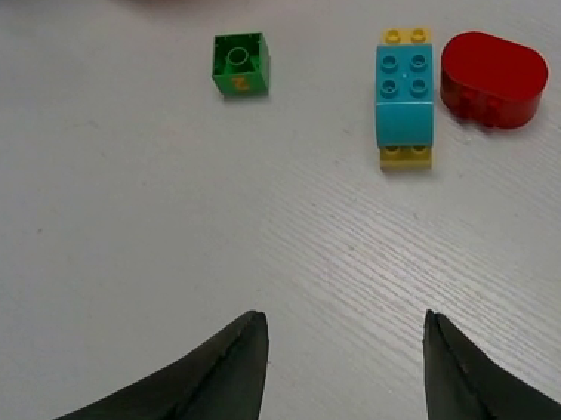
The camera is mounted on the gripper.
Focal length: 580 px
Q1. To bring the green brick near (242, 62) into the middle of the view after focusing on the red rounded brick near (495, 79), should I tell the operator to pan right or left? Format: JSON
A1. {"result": "left"}

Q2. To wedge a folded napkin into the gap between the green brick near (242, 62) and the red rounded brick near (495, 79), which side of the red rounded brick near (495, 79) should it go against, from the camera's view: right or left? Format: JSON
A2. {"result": "left"}

